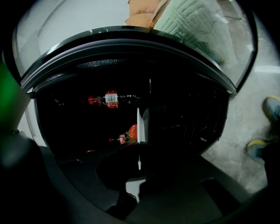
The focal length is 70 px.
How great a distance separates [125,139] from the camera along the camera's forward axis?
31.1 cm

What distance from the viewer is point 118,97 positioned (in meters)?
0.162

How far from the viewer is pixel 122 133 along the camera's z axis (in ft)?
1.104

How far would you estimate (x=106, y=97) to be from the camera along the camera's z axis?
0.502 feet

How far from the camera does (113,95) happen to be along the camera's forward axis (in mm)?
155
